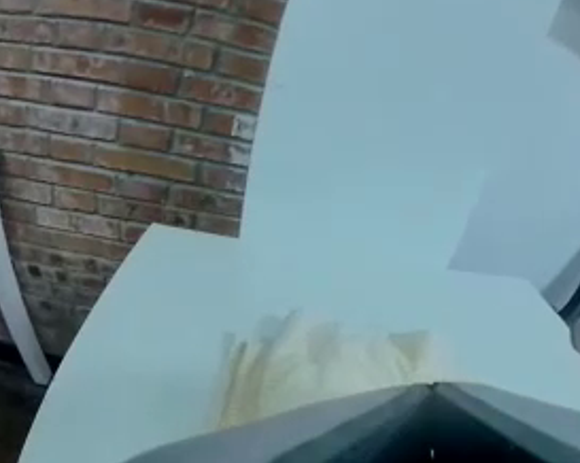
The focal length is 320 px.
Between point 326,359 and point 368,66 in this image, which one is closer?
point 326,359

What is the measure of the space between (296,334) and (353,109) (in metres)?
0.336

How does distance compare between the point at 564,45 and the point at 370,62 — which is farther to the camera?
the point at 564,45

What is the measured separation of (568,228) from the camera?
76.1 centimetres

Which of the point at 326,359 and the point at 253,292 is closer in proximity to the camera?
the point at 326,359

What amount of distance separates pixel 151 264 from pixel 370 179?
0.362 meters

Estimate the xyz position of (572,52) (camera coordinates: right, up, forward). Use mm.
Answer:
(644, 470, 508)

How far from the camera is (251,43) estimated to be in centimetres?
60.9

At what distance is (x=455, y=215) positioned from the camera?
0.550 metres

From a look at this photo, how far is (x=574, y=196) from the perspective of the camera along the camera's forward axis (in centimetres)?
70.3

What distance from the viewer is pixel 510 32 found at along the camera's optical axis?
0.383m

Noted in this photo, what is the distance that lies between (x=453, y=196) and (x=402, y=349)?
0.307 meters

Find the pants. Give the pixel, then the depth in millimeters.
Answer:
(313,353), 384 millimeters

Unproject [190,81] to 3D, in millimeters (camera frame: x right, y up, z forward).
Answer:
(-214, 292, 651)

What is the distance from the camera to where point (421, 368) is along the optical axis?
36.4cm

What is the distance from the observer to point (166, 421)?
0.977ft

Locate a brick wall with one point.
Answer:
[32, 13]

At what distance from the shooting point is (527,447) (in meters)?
0.051

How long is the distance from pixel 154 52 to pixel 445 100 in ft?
1.861
